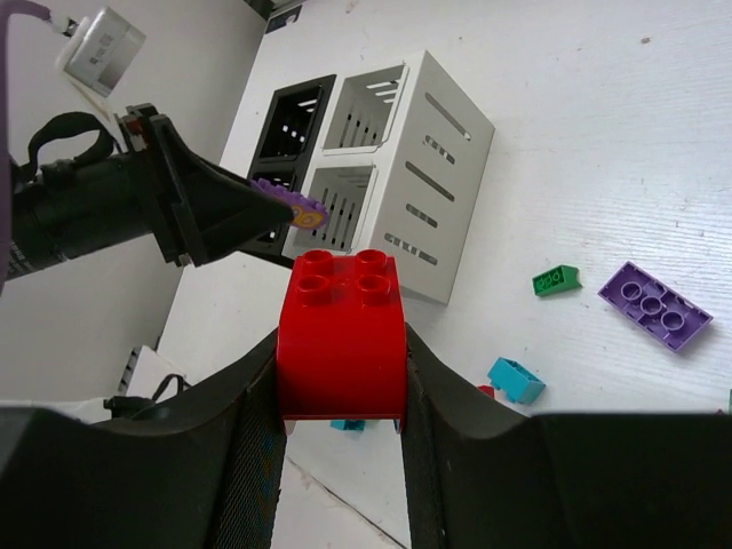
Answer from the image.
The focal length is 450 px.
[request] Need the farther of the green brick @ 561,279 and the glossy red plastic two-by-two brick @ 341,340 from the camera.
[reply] The green brick
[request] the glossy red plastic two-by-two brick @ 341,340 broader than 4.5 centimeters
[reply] No
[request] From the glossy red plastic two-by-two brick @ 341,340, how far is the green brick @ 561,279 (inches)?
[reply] 11.6 inches
